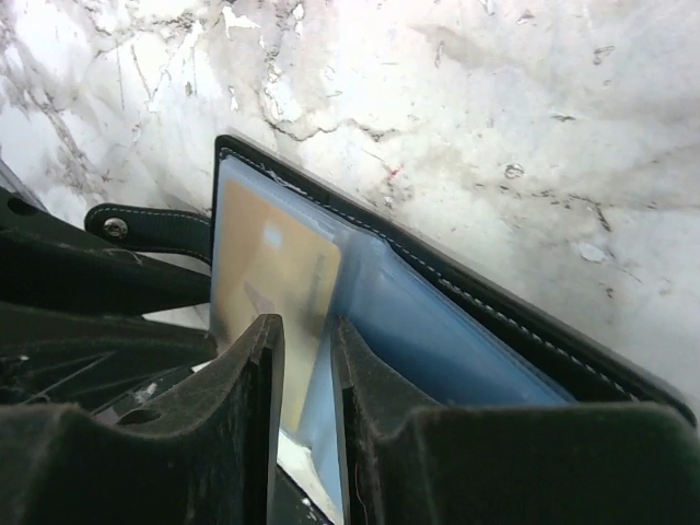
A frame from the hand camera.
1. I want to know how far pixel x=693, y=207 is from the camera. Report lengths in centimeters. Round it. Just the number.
9
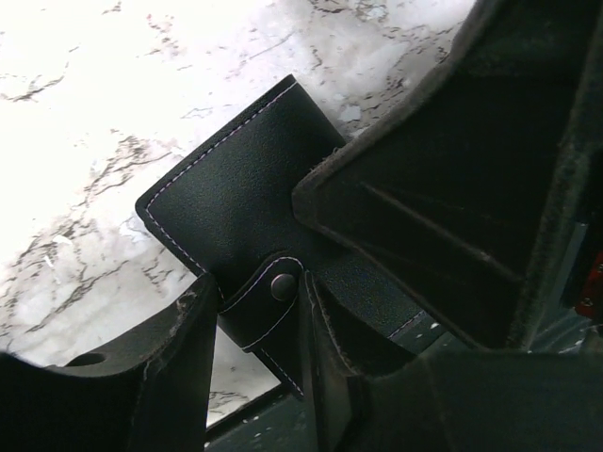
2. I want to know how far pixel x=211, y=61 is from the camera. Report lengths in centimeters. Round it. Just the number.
15
